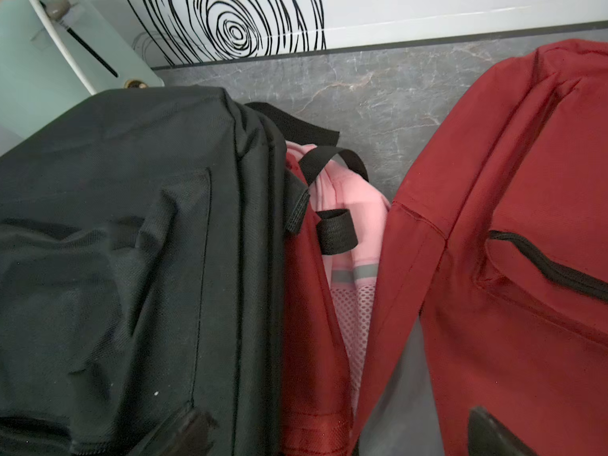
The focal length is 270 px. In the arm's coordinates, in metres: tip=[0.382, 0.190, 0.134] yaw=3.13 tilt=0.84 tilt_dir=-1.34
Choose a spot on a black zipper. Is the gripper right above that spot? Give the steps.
Black zipper: at (559, 274)
Spot straight below the gripper: (370, 373)
Offset right in the image ≈ 0.129 m
Offset up in the image ≈ 0.060 m
Image right, in the arm's axes = (cos(yaw), sin(yaw)) = (cos(3.13), sin(3.13)) = (-1.000, 0.012)
Image up, in the arm's axes = (-sin(yaw), cos(yaw)) = (-0.012, -1.000)
Move = offset right × image right + offset up × image up = 0.129 × (-1.000, 0.012) + 0.060 × (-0.012, -1.000) = (-0.130, -0.058) m
Goal = tip + move = (0.382, 0.190) + (-0.130, -0.058) = (0.252, 0.132) m
Length of the move = √((-0.130)² + (-0.058)²) = 0.142 m
Lined up (within 0.02 m)? 0.142 ≥ 0.02, so no
